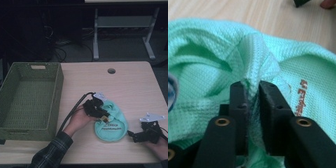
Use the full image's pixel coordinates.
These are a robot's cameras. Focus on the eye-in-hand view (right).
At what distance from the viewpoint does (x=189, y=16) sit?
172 millimetres

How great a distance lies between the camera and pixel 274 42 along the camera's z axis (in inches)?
5.89

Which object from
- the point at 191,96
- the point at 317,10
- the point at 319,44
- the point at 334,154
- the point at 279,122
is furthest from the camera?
the point at 317,10

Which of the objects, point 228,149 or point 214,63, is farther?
point 214,63

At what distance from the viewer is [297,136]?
0.208ft

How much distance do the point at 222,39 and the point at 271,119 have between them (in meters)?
0.077

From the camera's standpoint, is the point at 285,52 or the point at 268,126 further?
the point at 285,52

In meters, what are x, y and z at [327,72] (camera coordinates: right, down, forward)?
(0.072, -0.011, 0.170)

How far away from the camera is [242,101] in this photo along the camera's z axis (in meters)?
0.082

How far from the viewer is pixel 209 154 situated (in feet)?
0.172

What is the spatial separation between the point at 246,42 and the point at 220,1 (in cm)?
10.9

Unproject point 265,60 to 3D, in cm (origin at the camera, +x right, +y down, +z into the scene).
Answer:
(0.9, -1.5, 11.1)

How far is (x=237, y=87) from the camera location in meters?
0.094

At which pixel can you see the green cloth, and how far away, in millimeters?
(322,81), 171 millimeters

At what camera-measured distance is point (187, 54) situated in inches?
5.14

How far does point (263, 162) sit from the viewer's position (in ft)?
0.321

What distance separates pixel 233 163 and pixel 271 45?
0.114 m

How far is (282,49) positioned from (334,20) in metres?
0.129
